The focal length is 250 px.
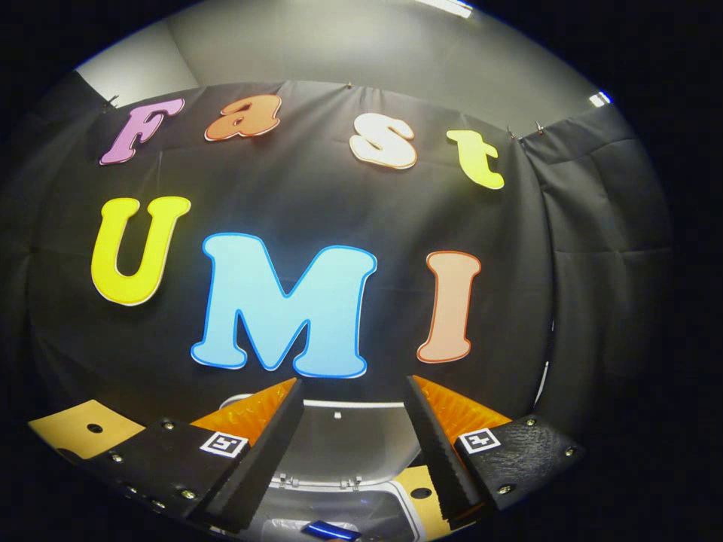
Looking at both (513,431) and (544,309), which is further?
(544,309)

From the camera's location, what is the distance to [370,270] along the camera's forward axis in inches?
18.05

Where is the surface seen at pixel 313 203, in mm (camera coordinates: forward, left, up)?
(459, 96, 154)

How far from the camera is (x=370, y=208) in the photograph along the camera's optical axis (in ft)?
1.591

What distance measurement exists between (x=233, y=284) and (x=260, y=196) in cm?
20.7

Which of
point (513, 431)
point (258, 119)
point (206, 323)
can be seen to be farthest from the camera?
point (258, 119)

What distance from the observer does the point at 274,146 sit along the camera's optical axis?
46.2 cm

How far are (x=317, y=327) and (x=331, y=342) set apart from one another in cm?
4.2

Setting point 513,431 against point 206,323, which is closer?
point 513,431

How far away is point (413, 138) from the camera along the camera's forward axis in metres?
0.558

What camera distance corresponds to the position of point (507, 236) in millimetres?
569

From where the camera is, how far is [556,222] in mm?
581

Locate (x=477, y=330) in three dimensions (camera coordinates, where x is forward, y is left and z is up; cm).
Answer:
(50.5, -27.6, -15.7)

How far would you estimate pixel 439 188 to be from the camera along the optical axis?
53.9cm

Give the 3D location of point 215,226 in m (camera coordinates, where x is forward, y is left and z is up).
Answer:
(0.407, 0.289, 0.101)

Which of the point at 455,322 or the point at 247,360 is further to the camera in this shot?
the point at 455,322

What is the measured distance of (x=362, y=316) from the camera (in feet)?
1.451

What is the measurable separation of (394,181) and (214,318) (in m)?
0.499

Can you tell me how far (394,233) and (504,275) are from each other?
0.327 meters

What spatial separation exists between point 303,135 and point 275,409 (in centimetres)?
60.2

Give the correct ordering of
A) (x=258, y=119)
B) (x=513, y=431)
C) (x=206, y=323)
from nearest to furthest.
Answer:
(x=513, y=431)
(x=206, y=323)
(x=258, y=119)

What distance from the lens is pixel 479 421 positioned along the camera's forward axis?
8.0 cm

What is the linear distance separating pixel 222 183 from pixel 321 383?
0.511 metres
